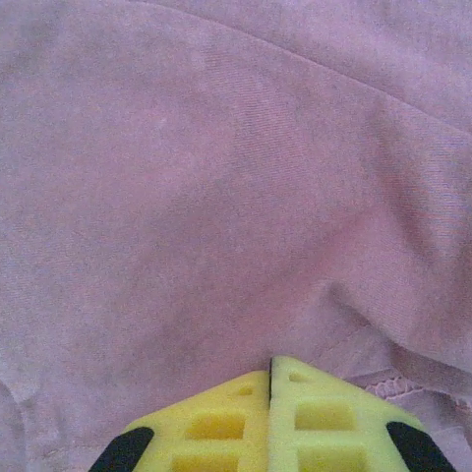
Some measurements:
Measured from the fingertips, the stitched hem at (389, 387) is 4.1 centimetres away.
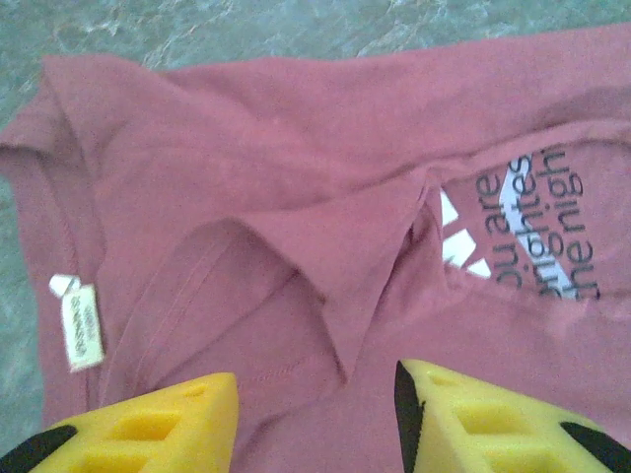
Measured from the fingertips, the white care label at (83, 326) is 15.8 centimetres away.
